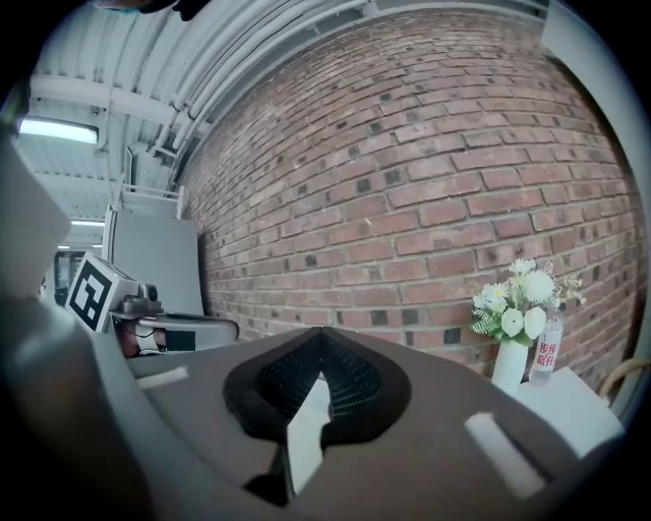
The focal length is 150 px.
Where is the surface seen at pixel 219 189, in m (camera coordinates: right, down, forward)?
(-0.660, -0.418, 0.806)

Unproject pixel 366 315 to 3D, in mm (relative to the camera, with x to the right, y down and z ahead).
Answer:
(111, 158, 387)

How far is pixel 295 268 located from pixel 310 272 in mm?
61

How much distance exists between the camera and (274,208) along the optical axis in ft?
1.807

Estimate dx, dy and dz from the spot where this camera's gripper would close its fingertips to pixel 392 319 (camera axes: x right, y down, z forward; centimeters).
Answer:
(17.7, 10.5, 24.8)

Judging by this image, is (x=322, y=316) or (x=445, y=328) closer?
(x=445, y=328)

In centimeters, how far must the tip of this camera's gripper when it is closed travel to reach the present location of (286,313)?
46.4

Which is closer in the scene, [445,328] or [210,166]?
[445,328]

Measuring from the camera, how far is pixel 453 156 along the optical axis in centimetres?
27.3

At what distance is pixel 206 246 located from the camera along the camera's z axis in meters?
0.877

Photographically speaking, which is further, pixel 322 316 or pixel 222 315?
pixel 222 315

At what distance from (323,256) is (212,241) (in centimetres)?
80.3

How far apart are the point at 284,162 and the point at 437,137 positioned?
20.33 inches

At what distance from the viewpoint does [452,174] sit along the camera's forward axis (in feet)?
0.919

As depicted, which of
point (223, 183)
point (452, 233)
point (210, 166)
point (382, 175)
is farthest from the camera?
point (210, 166)

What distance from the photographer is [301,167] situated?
48.9 centimetres

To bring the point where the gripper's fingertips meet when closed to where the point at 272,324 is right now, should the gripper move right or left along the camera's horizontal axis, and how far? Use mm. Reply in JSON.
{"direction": "left", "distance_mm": 202}

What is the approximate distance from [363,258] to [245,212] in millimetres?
570

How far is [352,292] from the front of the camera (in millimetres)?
406

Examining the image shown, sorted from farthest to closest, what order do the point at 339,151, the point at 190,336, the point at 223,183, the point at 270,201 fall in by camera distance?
the point at 223,183
the point at 270,201
the point at 339,151
the point at 190,336

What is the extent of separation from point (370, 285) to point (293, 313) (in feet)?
0.940

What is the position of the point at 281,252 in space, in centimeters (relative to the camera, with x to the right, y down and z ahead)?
(-15.4, -1.3, 53.1)

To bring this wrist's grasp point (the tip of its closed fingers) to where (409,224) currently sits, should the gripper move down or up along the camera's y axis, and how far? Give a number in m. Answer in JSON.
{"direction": "up", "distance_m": 0.130}

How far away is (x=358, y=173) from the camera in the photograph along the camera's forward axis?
395 mm

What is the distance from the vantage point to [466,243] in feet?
0.897

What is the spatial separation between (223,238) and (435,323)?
3.189 ft

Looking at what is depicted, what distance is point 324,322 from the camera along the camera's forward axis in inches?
17.60
